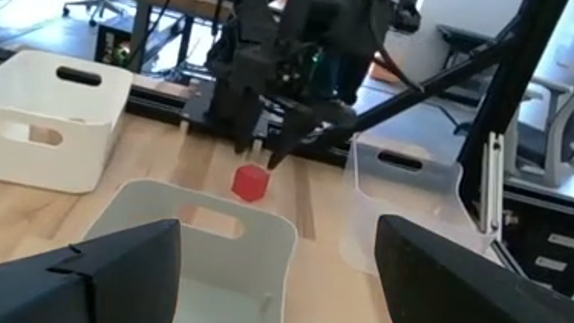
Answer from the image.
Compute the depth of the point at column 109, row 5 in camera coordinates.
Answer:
3408 millimetres.
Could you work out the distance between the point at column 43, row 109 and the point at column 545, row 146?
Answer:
2185 millimetres.
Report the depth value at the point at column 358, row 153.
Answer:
679 millimetres.
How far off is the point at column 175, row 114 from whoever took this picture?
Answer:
708 millimetres.
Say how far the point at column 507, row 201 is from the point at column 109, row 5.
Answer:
3299 millimetres.
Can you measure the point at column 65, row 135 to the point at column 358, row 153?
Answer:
382 millimetres.
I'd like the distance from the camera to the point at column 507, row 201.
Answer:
769 millimetres.
